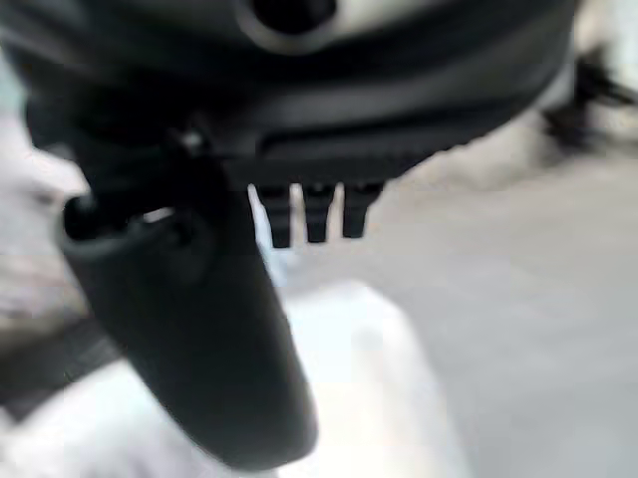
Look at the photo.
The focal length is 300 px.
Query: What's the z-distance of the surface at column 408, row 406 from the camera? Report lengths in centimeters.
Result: That's 27.3 cm.
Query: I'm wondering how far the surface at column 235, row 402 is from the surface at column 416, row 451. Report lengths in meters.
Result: Roughly 0.254 m in a straight line.
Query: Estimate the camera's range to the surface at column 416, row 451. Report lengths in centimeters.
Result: Depth: 25.8 cm.
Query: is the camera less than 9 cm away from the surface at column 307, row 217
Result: no
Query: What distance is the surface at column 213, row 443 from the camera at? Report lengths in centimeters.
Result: Roughly 7.5 cm from the viewpoint.
